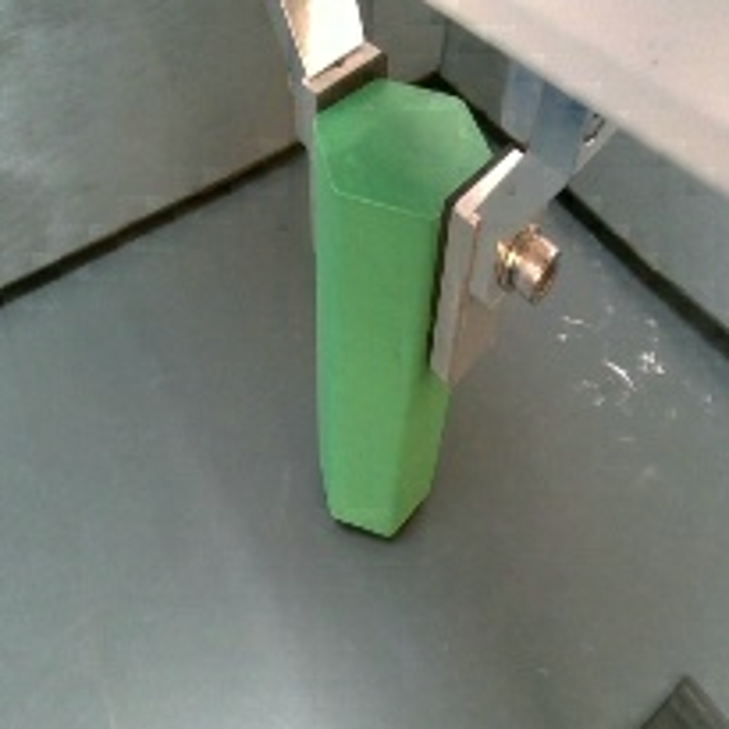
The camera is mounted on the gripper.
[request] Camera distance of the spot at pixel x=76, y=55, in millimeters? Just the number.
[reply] 256
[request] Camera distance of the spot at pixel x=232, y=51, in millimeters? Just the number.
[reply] 285
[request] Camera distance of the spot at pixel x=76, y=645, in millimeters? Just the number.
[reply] 175
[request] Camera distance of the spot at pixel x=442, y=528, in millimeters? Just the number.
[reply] 196
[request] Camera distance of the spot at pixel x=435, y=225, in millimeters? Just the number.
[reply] 117
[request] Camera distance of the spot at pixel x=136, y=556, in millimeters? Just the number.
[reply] 191
